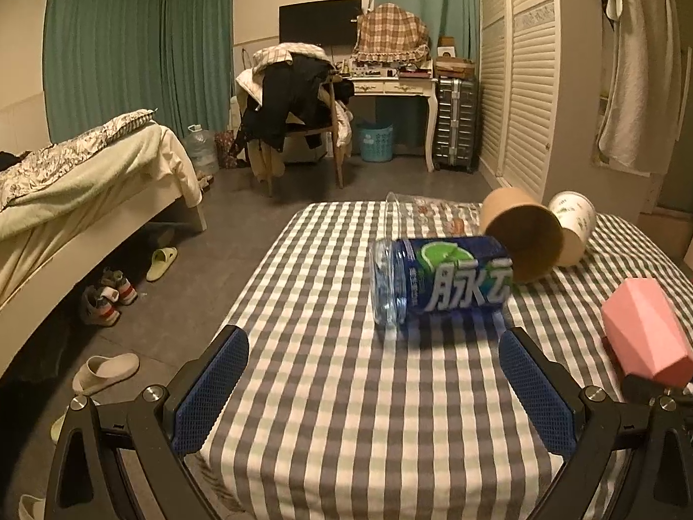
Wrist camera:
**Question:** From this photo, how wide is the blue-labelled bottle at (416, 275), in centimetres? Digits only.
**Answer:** 5.7

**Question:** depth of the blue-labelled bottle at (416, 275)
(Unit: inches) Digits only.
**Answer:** 8.5

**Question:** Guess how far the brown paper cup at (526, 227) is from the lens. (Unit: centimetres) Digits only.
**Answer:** 29.8

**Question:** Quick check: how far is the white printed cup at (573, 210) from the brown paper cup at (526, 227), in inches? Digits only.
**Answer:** 3.1

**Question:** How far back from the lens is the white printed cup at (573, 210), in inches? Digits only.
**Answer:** 12.2

